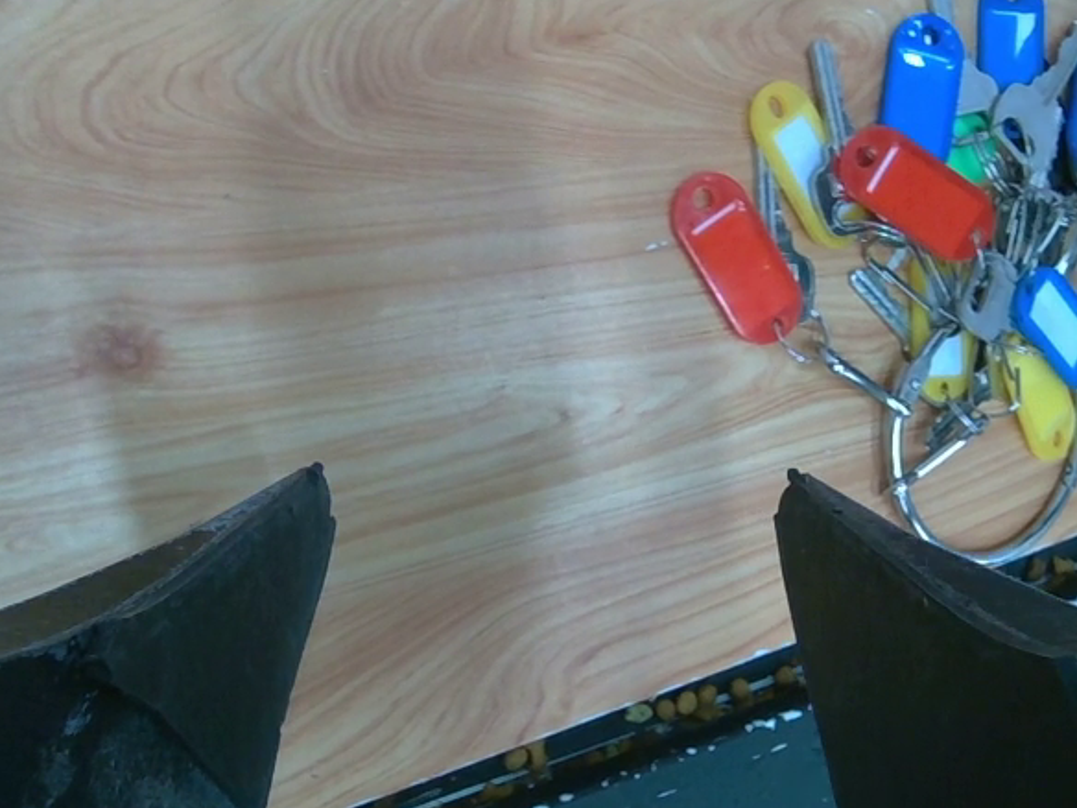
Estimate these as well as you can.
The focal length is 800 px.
longest dimension the blue key at <923, 76>
(Unit: cm) Just the number.

3.8

Length of the straight line joining the silver key at <978, 85> and the blue key at <923, 76>, in cm? Just the number.

2.4

Estimate the distance from the camera to the blue key at <923, 76>. (Unit: cm) Just the number.

22.3

